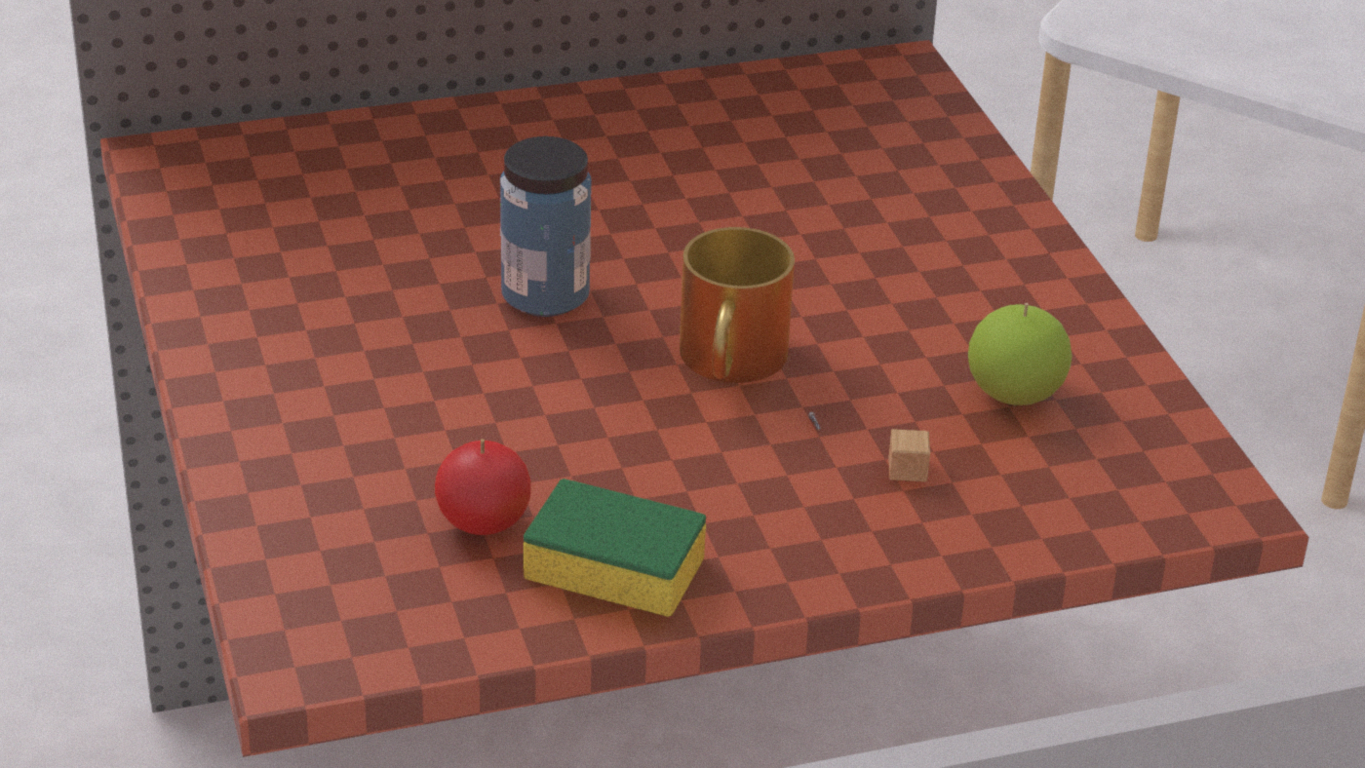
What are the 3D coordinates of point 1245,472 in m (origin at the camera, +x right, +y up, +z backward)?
(0.390, -0.061, -1.834)

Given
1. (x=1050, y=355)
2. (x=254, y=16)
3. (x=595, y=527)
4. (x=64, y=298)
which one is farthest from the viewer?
(x=64, y=298)

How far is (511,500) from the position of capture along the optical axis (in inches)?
67.81

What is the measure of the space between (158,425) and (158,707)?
333 mm

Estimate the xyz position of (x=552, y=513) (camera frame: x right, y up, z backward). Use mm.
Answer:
(-84, -84, -1714)

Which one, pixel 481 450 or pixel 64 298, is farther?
pixel 64 298

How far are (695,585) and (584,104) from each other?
24.45 inches

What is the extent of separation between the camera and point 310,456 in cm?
181.4

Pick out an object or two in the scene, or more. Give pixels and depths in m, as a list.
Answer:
- jar [545,226]: 1.905 m
- cube [909,455]: 1.800 m

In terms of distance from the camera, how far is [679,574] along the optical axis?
5.522 feet

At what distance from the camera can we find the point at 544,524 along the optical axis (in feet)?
5.59

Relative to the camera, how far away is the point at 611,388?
188.9 cm

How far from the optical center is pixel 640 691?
2.58m

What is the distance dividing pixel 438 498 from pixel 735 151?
54.1 centimetres

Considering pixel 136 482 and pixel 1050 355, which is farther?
pixel 136 482

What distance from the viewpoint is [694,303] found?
1.88 meters

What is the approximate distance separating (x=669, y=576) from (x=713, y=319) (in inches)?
10.40

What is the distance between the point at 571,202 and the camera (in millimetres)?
1901
